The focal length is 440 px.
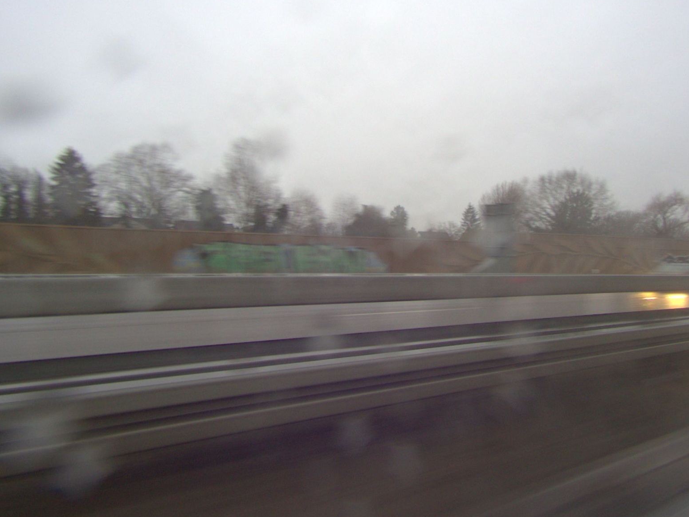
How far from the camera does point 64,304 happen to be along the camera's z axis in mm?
2115

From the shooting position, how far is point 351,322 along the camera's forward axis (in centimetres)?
301

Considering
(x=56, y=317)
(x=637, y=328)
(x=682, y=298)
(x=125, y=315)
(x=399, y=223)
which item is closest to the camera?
(x=56, y=317)

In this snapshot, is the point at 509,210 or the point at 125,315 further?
the point at 509,210

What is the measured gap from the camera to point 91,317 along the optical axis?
7.23 ft

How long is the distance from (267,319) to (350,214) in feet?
187

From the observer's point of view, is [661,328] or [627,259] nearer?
[661,328]

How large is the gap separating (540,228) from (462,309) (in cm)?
6850

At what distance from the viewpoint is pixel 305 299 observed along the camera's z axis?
277cm

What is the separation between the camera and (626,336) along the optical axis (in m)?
4.32

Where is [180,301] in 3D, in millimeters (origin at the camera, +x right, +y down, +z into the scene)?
(-897, 223, 2408)

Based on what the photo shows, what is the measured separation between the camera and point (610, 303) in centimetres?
546

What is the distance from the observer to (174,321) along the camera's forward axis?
233 centimetres

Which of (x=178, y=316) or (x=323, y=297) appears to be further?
(x=323, y=297)

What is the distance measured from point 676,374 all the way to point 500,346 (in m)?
3.72

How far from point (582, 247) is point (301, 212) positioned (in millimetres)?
38980

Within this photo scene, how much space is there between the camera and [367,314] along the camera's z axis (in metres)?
3.20

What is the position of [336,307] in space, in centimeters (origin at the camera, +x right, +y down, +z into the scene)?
(-5, 32, 296)

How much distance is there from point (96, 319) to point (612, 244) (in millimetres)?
48923

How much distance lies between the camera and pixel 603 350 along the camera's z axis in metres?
4.12

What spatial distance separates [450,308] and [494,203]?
25.4m

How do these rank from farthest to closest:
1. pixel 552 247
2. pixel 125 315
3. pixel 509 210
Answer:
pixel 552 247 > pixel 509 210 > pixel 125 315

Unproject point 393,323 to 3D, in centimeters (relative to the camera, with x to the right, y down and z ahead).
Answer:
(42, 52, 368)
